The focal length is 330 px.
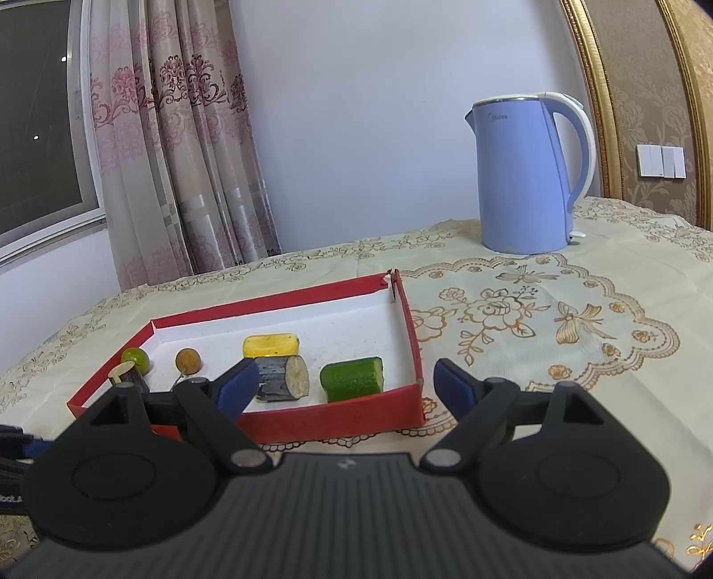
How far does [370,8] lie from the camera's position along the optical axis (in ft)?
2.869

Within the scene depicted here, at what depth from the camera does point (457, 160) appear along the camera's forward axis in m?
0.986

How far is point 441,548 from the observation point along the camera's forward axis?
3.5cm

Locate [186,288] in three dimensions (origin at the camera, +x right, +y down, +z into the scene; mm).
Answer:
(-315, 12, 605)

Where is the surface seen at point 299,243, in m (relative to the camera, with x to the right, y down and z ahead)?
(-0.193, -0.165, 1.385)

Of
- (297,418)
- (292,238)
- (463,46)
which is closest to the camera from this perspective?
(297,418)

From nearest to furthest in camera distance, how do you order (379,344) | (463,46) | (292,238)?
1. (379,344)
2. (463,46)
3. (292,238)

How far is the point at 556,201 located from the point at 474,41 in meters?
0.752

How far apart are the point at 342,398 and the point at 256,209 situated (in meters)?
1.213

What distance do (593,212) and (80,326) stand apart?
1.105 metres

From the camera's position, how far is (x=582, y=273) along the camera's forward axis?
320mm

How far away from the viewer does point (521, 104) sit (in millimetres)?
362

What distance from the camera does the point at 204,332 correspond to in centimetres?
37.7

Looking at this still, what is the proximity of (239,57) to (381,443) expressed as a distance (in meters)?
1.549

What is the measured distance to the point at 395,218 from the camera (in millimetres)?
1163

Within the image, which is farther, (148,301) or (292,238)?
(292,238)

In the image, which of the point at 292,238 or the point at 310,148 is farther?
the point at 292,238

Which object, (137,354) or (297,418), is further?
(137,354)

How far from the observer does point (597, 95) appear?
582 millimetres

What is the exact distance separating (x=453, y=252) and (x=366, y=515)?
1.564 feet

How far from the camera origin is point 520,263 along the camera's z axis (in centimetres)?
39.3

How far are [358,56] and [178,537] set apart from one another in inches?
49.73

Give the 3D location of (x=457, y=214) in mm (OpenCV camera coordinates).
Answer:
(378, -228, 1061)
